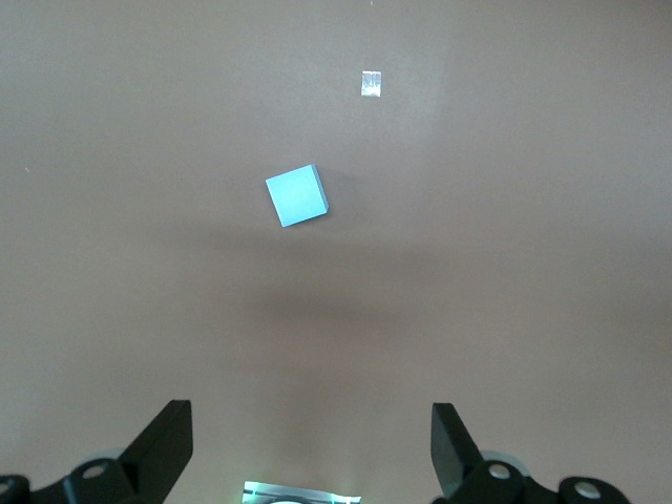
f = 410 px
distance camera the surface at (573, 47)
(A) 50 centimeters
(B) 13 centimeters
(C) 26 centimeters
A
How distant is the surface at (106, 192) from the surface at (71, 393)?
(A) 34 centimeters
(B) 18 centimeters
A
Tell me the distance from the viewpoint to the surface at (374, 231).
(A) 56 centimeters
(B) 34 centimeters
A
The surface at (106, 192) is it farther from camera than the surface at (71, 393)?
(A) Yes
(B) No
B
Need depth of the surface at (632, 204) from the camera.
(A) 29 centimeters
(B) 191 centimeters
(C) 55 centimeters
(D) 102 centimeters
C
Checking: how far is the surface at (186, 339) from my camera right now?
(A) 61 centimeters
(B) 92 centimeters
A
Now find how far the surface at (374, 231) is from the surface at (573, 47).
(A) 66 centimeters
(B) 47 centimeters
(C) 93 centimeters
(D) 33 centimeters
D
